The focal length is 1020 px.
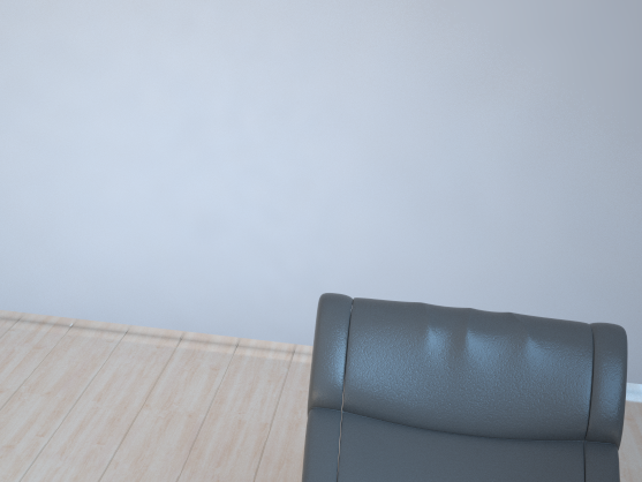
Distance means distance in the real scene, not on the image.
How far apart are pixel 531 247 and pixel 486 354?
6.03 ft

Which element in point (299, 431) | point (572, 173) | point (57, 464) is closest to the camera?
point (57, 464)

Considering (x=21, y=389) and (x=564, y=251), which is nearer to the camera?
(x=21, y=389)

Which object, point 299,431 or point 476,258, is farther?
point 476,258

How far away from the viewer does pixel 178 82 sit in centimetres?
412

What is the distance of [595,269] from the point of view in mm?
4179

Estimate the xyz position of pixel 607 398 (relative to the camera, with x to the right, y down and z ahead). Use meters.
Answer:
(0.65, 0.36, 2.36)

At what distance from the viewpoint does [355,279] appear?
430 centimetres

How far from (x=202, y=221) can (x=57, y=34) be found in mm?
970

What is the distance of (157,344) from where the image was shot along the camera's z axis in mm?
4405

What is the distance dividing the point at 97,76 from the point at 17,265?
0.94 metres

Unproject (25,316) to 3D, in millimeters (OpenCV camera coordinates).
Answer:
(-1321, 338, 4518)

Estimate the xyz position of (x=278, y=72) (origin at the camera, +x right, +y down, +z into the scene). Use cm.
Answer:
(-17, -67, 406)

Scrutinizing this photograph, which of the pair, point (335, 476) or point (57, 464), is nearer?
point (335, 476)

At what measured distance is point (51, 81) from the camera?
164 inches

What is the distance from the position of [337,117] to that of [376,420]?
1.91 m

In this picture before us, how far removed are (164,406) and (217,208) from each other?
875 millimetres

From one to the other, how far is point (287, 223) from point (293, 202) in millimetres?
94

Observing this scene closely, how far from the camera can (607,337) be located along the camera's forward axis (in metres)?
2.42

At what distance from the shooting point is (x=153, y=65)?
410cm

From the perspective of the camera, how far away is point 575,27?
3898mm

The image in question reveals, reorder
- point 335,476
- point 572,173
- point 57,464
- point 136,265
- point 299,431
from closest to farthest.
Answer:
point 335,476, point 57,464, point 299,431, point 572,173, point 136,265

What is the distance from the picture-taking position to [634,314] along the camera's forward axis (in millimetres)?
4225
